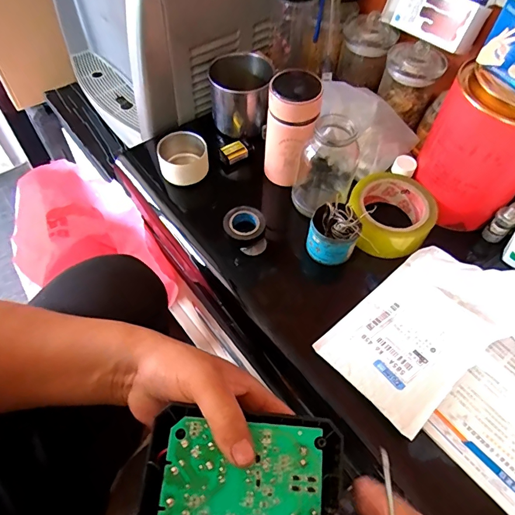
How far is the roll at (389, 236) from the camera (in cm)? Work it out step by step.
Endpoints: (347, 203), (437, 204)
Physical span ≈ 11.5 cm
Span in the image = √((437 − 347)² + (204 − 203)²) = 90 px
Focal length ≈ 410 px
Depth = focal length × physical span ÷ span in the image = 410 × 11.5 ÷ 90 = 52.4 cm
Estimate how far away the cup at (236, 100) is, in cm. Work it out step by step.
Endpoints: (240, 52), (240, 138)
Physical span ≈ 12.9 cm
Span in the image = 138 − 52 = 86 px
Depth = focal length × physical span ÷ span in the image = 410 × 12.9 ÷ 86 = 61.5 cm
